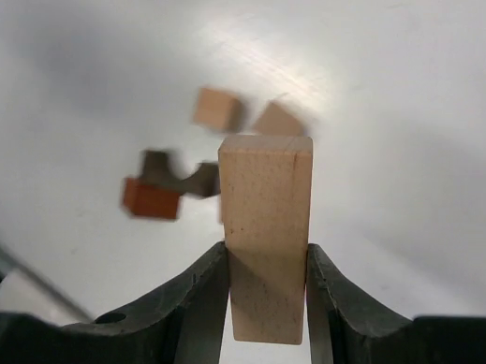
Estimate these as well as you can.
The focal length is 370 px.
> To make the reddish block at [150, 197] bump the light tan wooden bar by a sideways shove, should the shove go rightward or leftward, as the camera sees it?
Rightward
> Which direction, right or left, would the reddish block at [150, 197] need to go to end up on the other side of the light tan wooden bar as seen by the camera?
Right
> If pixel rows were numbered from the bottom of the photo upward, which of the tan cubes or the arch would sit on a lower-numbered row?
The arch
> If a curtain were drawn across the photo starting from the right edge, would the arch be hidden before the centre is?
No
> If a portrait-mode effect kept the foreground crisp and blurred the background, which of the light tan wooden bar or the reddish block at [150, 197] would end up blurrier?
The reddish block
